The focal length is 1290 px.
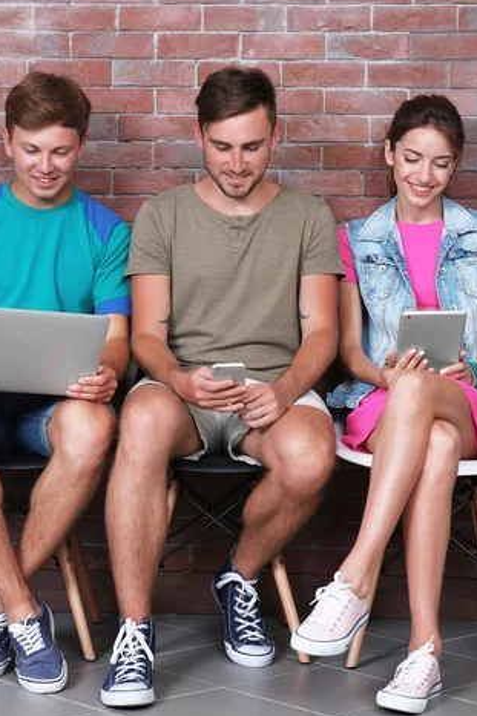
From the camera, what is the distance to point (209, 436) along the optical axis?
3275 millimetres

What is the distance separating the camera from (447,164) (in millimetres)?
3373

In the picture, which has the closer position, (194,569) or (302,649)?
(302,649)

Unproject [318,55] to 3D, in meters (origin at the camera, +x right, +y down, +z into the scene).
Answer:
(0.23, -0.86, 3.66)

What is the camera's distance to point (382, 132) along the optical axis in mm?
3676

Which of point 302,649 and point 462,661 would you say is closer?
point 302,649

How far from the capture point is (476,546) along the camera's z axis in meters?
3.46

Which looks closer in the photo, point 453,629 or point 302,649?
point 302,649

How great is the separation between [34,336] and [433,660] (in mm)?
1151

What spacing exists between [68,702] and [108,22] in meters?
1.90

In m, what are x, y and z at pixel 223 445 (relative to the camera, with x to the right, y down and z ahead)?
(-0.04, 0.23, 3.32)

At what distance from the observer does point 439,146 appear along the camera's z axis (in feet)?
11.0

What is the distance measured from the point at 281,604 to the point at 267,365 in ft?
2.33

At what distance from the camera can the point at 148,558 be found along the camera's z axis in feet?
9.79

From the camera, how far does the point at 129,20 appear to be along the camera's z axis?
367cm

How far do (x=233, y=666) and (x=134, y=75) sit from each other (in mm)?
1669

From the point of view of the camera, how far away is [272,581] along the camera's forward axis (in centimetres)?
376

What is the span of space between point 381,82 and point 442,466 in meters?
1.26

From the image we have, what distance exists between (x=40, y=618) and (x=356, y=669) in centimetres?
78

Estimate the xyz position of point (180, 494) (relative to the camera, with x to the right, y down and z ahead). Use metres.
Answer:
(-0.17, 0.39, 3.71)

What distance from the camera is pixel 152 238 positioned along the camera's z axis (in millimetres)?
3386
